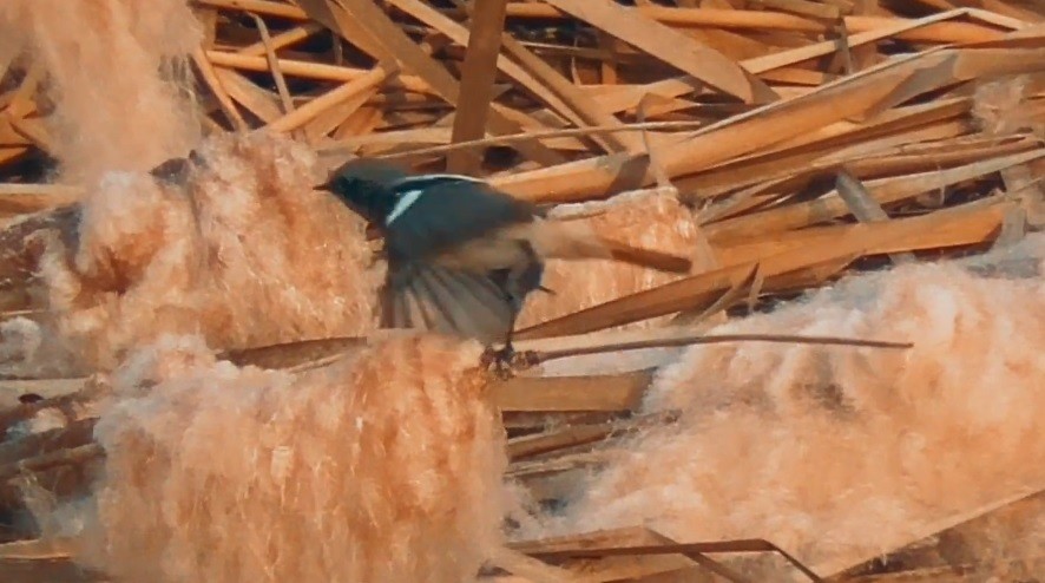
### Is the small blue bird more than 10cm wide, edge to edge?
no

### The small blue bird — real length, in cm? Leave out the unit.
13.5

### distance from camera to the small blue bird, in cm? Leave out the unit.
70.7

